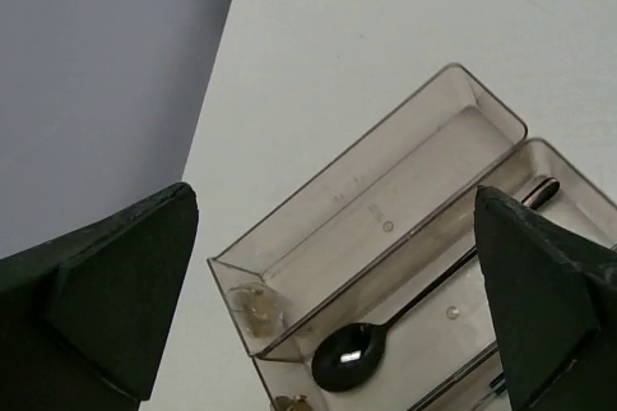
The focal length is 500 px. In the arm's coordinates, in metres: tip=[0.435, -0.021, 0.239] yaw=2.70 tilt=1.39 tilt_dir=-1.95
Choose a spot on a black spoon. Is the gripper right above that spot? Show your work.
Black spoon: pixel (348, 358)
Where the gripper would land: (461, 313)
Error right in the image ≈ -0.074 m
Error up in the image ≈ -0.027 m
Image right, in the arm's axes = (cos(yaw), sin(yaw)) = (cos(2.70), sin(2.70)) = (-0.904, 0.427)
Image up, in the arm's axes = (-sin(yaw), cos(yaw)) = (-0.427, -0.904)
Move = error right · image right + error up · image up = -0.074 · (-0.904, 0.427) + (-0.027) · (-0.427, -0.904) = (0.078, -0.007) m
New position = tip + move = (0.435, -0.021) + (0.078, -0.007) = (0.513, -0.028) m
Distance to move = √(0.078² + (-0.007)²) = 0.078 m
Lined up (within 0.02 m)? 0.078 ≥ 0.02, so no
